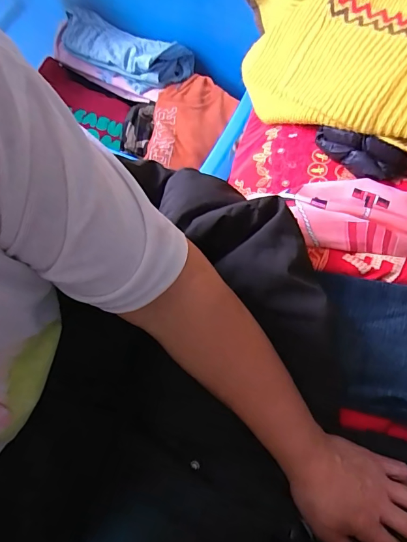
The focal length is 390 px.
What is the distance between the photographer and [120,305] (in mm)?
299

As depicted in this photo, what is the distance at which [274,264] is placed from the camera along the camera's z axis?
1.206 feet

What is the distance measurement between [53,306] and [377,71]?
1.270 feet

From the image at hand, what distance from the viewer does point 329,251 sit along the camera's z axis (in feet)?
1.400

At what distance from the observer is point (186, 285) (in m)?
0.307

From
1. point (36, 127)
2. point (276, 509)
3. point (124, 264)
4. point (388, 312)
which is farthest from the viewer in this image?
point (388, 312)

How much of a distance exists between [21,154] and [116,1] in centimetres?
84.0

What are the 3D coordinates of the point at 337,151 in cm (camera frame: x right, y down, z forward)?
(15.5, -13.7, 44.7)

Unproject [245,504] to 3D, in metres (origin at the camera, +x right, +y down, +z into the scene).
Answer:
(0.041, 0.223, 0.363)

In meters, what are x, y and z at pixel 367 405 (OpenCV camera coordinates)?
(0.168, 0.138, 0.386)

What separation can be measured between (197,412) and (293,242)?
0.196m

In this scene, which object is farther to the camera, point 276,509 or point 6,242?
point 276,509

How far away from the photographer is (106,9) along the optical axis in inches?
35.23

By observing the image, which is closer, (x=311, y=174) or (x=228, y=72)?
(x=311, y=174)

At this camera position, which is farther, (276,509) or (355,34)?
(355,34)

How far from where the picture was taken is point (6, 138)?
199 millimetres

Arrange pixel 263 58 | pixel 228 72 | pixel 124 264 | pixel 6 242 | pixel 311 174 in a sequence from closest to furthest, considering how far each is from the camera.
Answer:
pixel 6 242
pixel 124 264
pixel 311 174
pixel 263 58
pixel 228 72

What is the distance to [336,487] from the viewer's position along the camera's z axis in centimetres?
35.0

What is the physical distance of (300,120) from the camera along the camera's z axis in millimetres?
459

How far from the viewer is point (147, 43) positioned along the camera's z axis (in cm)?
91.4

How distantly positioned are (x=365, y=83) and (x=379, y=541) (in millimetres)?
448

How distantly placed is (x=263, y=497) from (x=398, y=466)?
139mm

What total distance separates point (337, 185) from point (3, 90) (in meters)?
0.347
